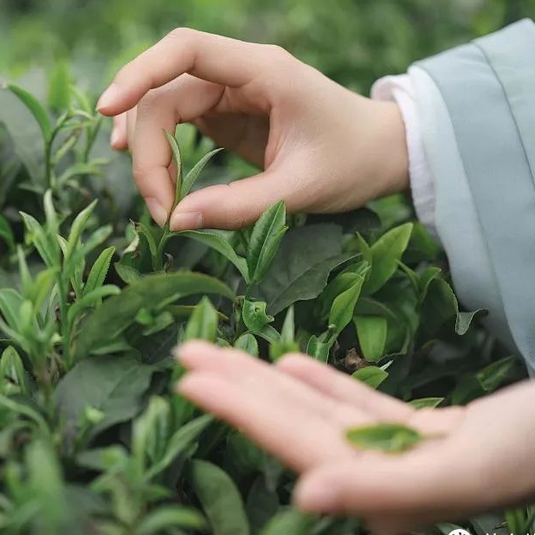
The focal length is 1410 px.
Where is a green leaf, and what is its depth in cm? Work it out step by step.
Position in the image: (138, 300)
Opposite edges: (78, 338), (216, 279)
Size in pixels = √((216 - 78)² + (338 - 279)²) = 150 px
Actual size ≈ 8.0 cm
Distance = focal length · actual size / size in pixels = 1410 · 8.0 / 150 = 75.2 cm
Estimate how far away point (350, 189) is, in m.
0.93
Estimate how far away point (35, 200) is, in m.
0.94
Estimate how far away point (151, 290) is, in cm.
75.1
